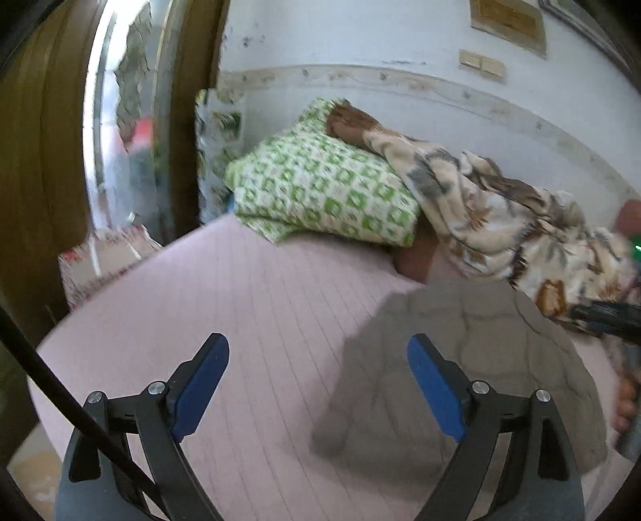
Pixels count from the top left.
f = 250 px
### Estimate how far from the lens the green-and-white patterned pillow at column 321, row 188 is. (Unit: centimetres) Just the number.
54.9

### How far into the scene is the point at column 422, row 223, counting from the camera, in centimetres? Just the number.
56.4

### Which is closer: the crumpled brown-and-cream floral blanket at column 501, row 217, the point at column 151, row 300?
point at column 151, row 300

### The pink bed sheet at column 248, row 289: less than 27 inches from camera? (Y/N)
Y

